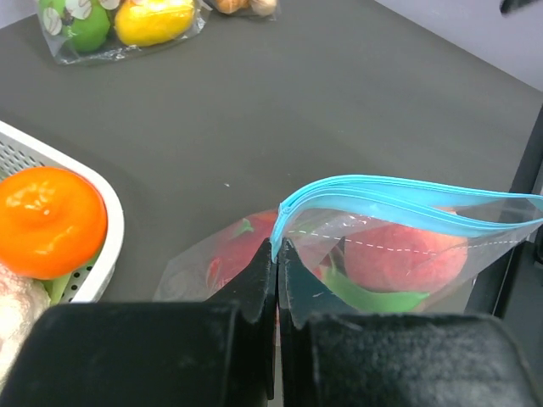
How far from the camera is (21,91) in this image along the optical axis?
0.412 m

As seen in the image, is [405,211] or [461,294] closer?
[405,211]

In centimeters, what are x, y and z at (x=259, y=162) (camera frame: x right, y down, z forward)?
(-2.1, -5.2, 41.8)

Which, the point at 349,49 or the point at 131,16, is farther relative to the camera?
the point at 349,49

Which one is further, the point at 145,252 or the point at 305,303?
the point at 145,252

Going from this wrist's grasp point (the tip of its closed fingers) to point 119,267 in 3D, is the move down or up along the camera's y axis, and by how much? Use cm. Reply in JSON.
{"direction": "down", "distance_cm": 4.4}

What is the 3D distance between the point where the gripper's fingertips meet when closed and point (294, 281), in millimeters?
54

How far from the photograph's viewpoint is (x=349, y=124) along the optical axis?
474 millimetres

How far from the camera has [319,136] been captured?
1.491ft

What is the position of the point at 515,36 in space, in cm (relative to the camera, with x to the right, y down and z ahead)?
(43.3, -30.2, 59.3)

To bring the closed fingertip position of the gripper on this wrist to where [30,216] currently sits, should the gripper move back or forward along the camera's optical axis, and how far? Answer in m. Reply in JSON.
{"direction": "forward", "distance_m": 0.081}

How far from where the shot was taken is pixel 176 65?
0.475 meters

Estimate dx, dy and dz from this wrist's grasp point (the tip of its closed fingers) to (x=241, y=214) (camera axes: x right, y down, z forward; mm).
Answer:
(-40, -7, 231)

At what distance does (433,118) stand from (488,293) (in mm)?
268

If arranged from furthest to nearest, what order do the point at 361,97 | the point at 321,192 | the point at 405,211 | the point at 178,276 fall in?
1. the point at 361,97
2. the point at 178,276
3. the point at 405,211
4. the point at 321,192

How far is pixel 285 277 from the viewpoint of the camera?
3.88 inches

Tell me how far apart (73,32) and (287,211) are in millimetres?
437

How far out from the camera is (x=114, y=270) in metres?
0.328

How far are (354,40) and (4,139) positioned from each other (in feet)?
1.711

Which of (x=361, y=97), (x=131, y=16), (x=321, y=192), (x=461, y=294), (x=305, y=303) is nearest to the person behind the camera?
(x=305, y=303)

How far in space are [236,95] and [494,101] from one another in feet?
1.423

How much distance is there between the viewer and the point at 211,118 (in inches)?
17.31

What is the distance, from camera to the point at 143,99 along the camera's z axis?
1.432 feet

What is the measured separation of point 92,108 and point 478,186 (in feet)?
1.729

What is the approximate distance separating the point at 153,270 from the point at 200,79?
0.918ft

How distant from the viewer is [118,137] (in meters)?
0.403

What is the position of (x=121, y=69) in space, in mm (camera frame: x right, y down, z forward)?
(-214, -186, 455)
